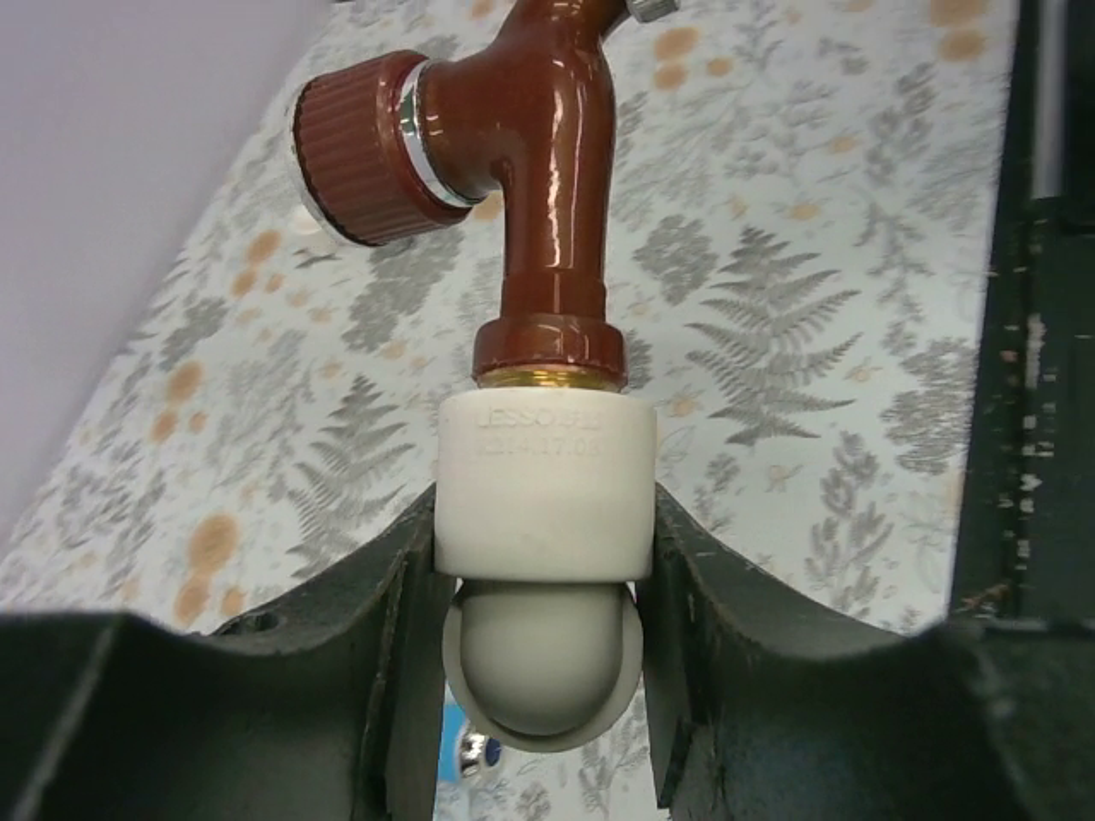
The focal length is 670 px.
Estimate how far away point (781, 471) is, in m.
0.36
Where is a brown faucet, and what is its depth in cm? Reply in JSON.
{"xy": [404, 137], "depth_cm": 13.1}
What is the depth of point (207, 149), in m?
0.71
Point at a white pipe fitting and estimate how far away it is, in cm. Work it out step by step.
Position in the image: (544, 469)
Opposite edges: (533, 749), (550, 387)
Size in pixels = sqrt((550 - 533)^2 + (749 - 387)^2) = 362 px
Actual size ≈ 5.8 cm
Depth = focal length * actual size / size in pixels = 670 * 5.8 / 362 = 10.7 cm
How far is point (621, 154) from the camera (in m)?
0.51
